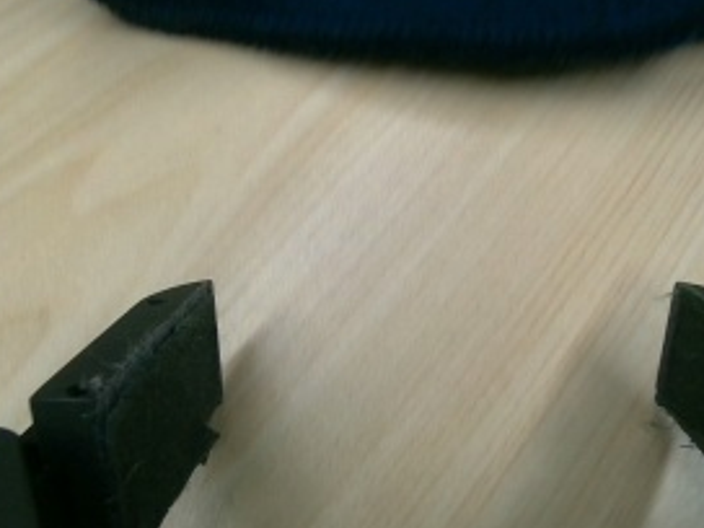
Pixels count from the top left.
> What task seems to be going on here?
Possibly reaching for the navy item.
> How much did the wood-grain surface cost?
Can't tell from the photo.
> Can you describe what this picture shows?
Two dark gripper jaws are held open over a pale wood-grain surface, with the edge of something dark navy blue, apparently fabric, at the top.
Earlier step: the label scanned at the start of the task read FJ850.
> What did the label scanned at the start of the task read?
The label read FJ850.
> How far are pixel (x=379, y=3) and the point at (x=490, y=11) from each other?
approx. 0.027 m
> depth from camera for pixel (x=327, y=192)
approx. 0.124 m
